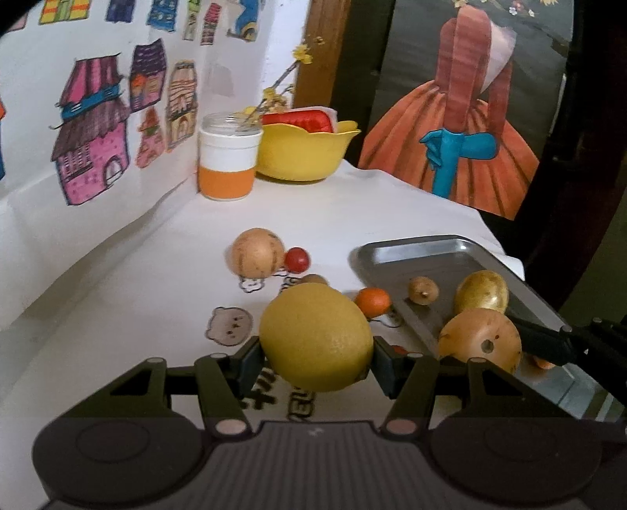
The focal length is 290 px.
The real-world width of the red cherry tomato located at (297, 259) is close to 0.9 inches.
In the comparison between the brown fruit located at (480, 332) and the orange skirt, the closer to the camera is the brown fruit.
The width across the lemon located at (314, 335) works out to 2.1 inches.
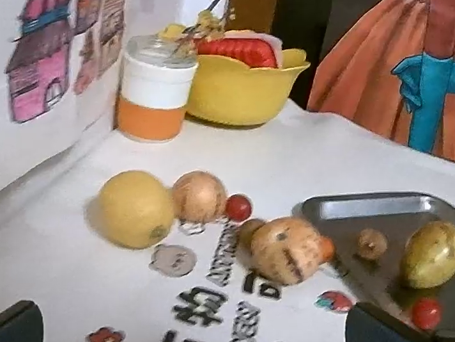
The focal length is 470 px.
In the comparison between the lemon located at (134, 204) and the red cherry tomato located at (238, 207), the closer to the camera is the lemon.
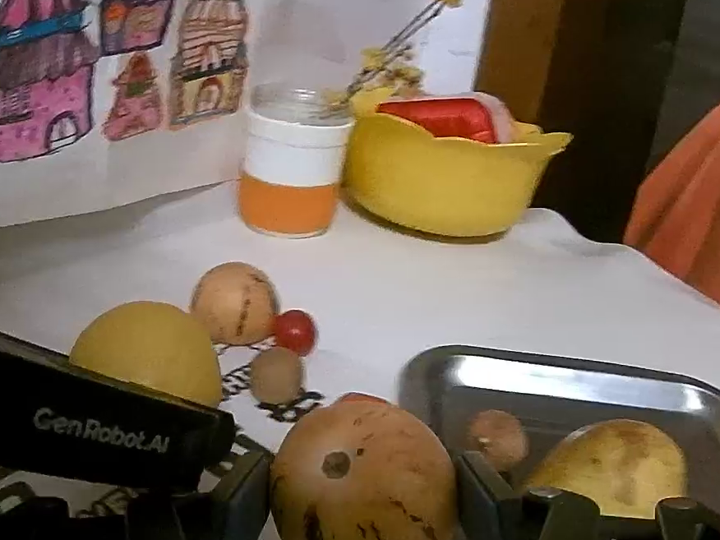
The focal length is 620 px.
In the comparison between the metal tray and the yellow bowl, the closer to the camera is the metal tray.
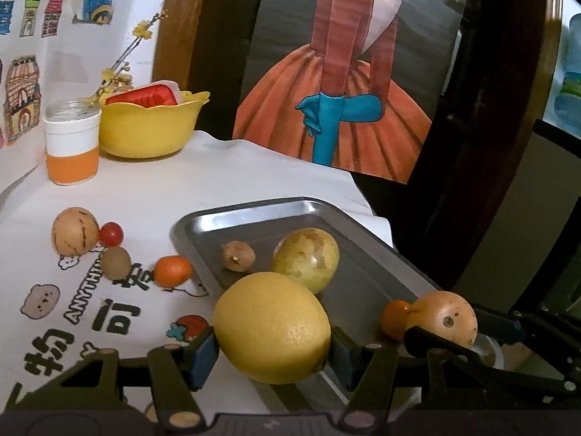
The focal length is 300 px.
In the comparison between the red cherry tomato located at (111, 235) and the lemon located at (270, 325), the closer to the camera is the lemon.
